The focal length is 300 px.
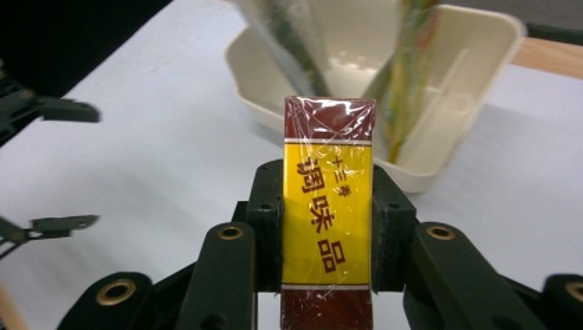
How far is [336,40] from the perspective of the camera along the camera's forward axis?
0.356 m

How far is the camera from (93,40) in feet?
3.649

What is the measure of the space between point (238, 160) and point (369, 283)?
27.3 cm

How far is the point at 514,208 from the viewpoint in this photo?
24.7cm

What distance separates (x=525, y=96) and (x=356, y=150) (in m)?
0.306

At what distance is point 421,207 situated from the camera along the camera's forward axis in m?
0.266

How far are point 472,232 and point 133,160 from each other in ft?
1.237

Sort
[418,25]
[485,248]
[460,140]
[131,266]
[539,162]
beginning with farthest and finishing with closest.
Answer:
1. [131,266]
2. [539,162]
3. [485,248]
4. [460,140]
5. [418,25]

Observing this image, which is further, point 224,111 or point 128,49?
point 128,49

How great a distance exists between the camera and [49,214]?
1.202 feet

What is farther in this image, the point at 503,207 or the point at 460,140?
the point at 503,207

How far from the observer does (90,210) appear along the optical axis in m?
0.354

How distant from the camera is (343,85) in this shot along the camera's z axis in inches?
13.98

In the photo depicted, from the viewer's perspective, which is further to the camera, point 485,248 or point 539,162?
point 539,162

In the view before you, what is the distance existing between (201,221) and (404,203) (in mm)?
267

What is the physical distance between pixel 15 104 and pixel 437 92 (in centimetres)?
36.9

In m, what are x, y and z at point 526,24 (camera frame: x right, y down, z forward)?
(0.865, -0.518, 1.103)

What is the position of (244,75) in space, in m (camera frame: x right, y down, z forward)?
(-0.051, -0.098, 0.329)

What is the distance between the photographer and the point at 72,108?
0.235m

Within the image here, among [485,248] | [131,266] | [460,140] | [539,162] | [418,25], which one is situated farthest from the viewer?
[131,266]

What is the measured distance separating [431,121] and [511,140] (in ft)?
0.234

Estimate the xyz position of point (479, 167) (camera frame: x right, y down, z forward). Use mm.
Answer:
(170, 2, 271)

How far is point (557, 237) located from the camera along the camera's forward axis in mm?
230
